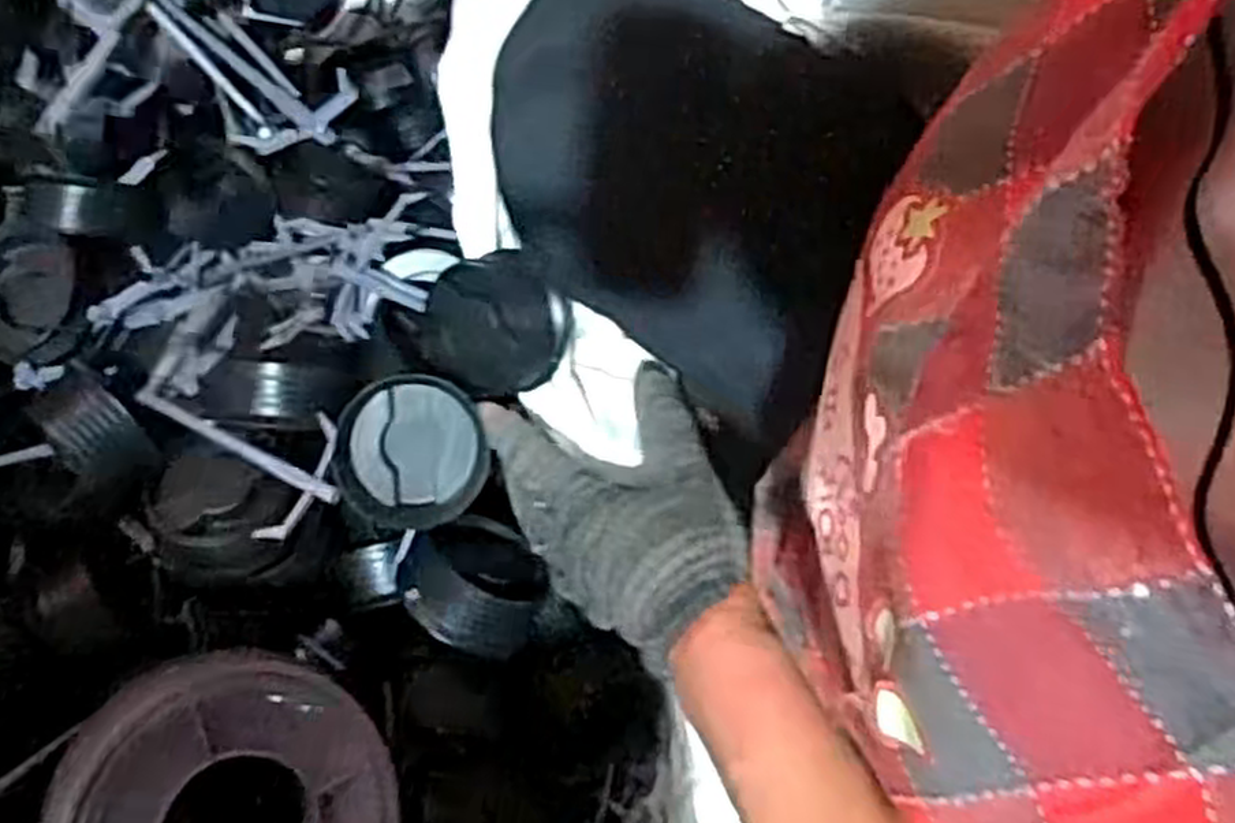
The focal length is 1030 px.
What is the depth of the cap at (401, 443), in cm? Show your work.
Edge pixels: (332, 452), (491, 453)
Real size ≈ 8.0 cm
Size in the image = sqrt((491 - 332)^2 + (453 - 452)^2) = 159 px
Distance from the camera = focal length * real size / size in the image = 1030 * 8.0 / 159 = 51.8 cm
